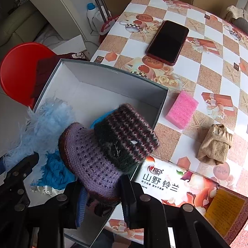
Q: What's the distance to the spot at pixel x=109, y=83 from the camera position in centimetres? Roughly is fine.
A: 27 cm
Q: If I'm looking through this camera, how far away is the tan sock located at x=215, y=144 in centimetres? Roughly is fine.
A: 23 cm
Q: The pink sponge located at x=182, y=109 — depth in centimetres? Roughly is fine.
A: 27 cm
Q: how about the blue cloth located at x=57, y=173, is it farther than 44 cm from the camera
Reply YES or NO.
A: NO
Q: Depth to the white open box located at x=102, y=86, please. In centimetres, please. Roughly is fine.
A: 30 cm
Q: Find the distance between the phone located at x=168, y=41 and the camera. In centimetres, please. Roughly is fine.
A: 31 cm
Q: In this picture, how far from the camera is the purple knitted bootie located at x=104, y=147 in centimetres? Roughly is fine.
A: 9 cm
